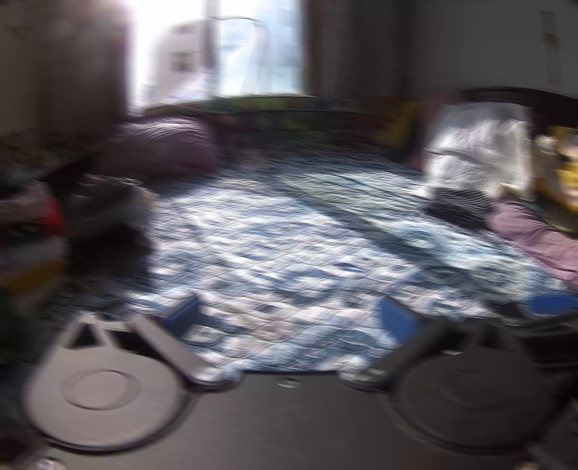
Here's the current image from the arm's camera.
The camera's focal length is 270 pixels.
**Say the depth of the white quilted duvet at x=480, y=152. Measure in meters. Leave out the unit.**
0.79

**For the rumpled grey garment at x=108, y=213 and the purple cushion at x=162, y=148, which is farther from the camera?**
purple cushion

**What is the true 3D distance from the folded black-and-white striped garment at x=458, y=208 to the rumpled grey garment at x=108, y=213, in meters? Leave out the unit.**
1.00

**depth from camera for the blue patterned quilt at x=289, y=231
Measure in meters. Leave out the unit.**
0.69

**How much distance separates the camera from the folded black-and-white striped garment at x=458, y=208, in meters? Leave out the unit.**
0.74

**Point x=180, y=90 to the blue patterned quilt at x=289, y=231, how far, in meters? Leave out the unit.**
1.50

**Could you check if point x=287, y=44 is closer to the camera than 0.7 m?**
no

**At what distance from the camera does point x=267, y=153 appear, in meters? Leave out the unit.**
1.73

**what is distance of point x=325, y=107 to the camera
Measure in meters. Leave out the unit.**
1.75

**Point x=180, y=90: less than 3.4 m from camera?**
yes

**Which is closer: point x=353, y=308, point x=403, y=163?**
point x=353, y=308

